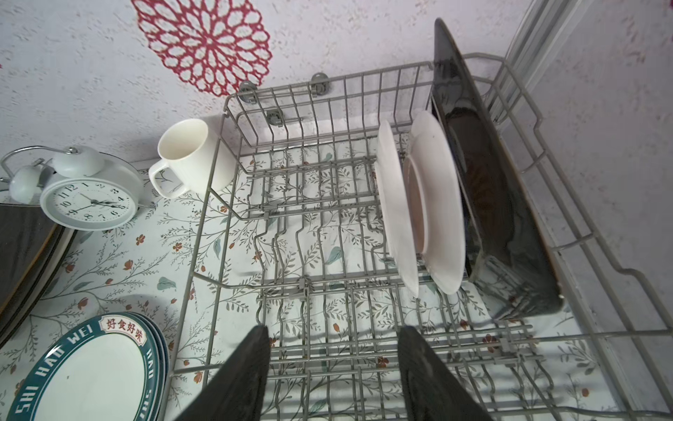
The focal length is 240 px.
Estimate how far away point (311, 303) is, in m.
0.319
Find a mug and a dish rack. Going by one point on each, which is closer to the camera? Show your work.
Mug: pixel (188, 142), depth ≈ 38.6 cm
Dish rack: pixel (305, 129), depth ≈ 45.2 cm
Comparison: 38.6 < 45.2
Closer: mug
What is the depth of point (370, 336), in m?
0.295
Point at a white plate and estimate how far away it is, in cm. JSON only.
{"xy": [94, 378], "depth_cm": 30.2}
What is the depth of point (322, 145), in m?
0.440
